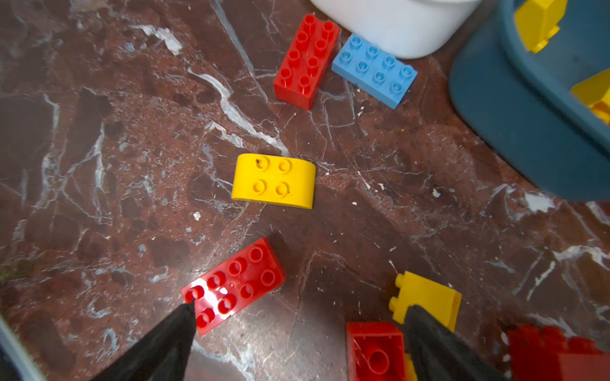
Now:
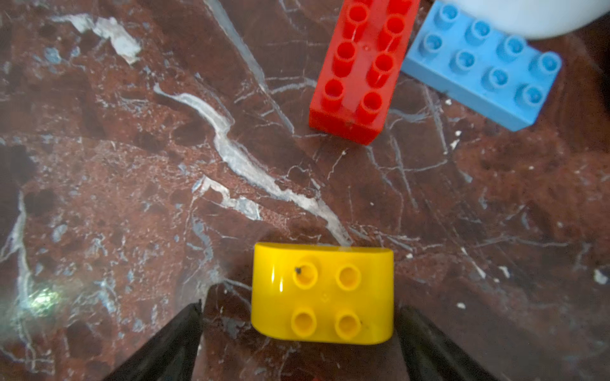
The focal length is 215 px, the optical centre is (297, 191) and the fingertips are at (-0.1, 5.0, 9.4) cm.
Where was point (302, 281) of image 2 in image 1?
[259, 166]
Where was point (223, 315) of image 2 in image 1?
[215, 199]
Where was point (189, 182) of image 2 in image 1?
[203, 123]
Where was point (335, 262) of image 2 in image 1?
[278, 159]
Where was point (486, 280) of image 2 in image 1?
[370, 190]
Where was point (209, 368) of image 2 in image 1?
[204, 228]
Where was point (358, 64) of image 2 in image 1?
[301, 62]
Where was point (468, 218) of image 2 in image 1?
[363, 155]
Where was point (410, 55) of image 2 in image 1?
[335, 62]
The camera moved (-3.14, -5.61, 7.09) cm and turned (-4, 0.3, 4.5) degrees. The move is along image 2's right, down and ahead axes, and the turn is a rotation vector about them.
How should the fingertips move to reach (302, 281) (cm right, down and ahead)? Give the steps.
Match in image 1: (259, 166)
Lens distortion: small
Corrected for the turn = (259, 166) rotated by (4, -0.3, -4.5) degrees = (255, 154)
Shift in y = 154 − 281 = -127 px
Pixels from centre = 154 − 191 = -37 px
Depth = (focal length × move down − pixels from centre × move ahead) / shift = (215 × (-5.61) − (-37) × 7.09) / (-127) = (-1206.15 − (-262.33)) / (-127) = -943.82 / (-127) = 7.4 cm
Right of the camera ≈ 0.2 cm
Down from the camera ≈ 2.9 cm
Offset = (right, down, depth) − fingertips = (0.2, 2.9, 7.4) − (-0.1, 5.0, 9.4) = (0.3, -2.1, -2.0) cm
Between the fingers? no
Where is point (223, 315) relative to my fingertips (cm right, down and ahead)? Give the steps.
Match in image 1: (215, 199)
Lens distortion: small
Corrected for the turn = (215, 199) rotated by (4, -0.3, -4.5) degrees = (214, 190)
Shift in y = 190 − 315 = -125 px
Pixels from centre = 190 − 191 = -1 px
Depth = (focal length × move down − pixels from centre × move ahead) / shift = (215 × (-5.61) − (-1) × 7.09) / (-125) = (-1206.15 − (-7.09)) / (-125) = -1199.06 / (-125) = 9.6 cm
Right of the camera ≈ -3.3 cm
Down from the camera ≈ 5.2 cm
Offset = (right, down, depth) − fingertips = (-3.3, 5.2, 9.6) − (-0.1, 5.0, 9.4) = (-3.2, 0.2, 0.2) cm
Between the fingers? maybe
